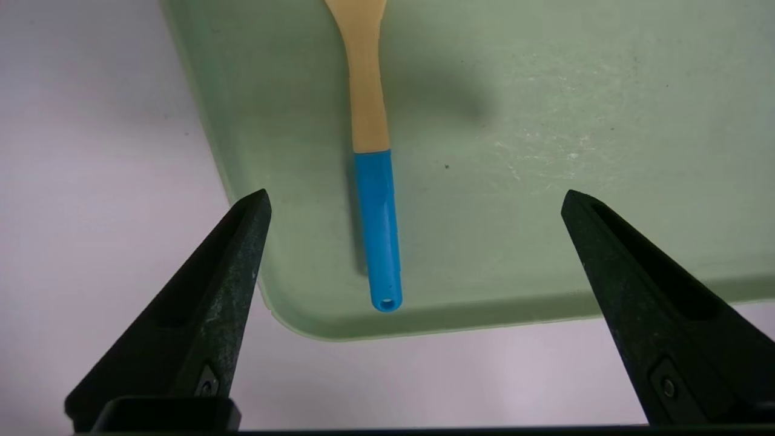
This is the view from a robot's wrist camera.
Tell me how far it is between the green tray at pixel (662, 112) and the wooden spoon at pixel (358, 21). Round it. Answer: Going straight from the green tray at pixel (662, 112) to the wooden spoon at pixel (358, 21) covers 12 centimeters.
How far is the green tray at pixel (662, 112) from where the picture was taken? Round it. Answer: Along the camera's viewing axis, the green tray at pixel (662, 112) is 15 centimeters out.
